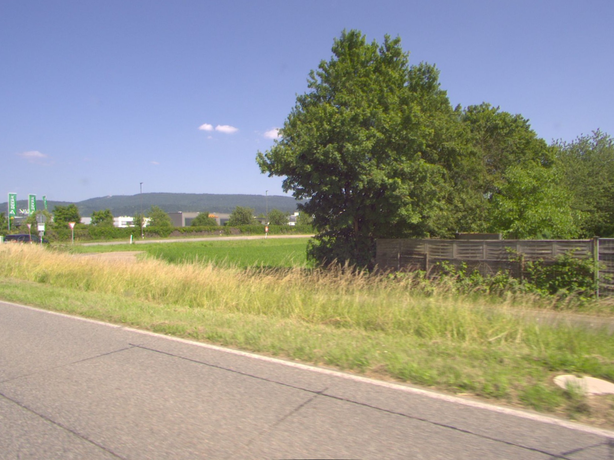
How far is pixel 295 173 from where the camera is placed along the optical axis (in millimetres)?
13285

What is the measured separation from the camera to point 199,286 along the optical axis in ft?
31.3

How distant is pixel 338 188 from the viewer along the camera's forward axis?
12.4 m

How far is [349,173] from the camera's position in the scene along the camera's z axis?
14602 mm

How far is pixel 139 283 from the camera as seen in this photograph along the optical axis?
10.9 meters

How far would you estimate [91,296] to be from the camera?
32.2 ft

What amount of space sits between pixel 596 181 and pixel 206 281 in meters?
42.9

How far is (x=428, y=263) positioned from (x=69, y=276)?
12481 millimetres

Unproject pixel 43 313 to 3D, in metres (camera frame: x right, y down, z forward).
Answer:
(-5.22, 1.60, 7.60)

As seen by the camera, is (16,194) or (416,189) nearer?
(416,189)

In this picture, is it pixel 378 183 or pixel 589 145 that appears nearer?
pixel 378 183

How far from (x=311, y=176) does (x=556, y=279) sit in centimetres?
834

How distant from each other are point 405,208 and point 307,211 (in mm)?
3987

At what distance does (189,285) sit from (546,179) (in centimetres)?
1787

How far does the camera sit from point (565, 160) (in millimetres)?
39334

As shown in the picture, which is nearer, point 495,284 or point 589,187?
point 495,284

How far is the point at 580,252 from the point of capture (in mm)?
11102

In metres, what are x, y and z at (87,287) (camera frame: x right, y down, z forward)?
(-6.72, 1.70, 11.71)

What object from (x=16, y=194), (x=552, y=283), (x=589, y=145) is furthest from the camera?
(x=16, y=194)

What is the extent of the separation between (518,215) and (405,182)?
8964mm

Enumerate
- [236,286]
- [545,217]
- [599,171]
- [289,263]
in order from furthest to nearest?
[599,171] > [289,263] > [545,217] > [236,286]

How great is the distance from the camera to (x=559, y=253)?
1140cm

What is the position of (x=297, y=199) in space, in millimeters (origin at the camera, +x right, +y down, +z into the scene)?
(-326, -1008, 13111)
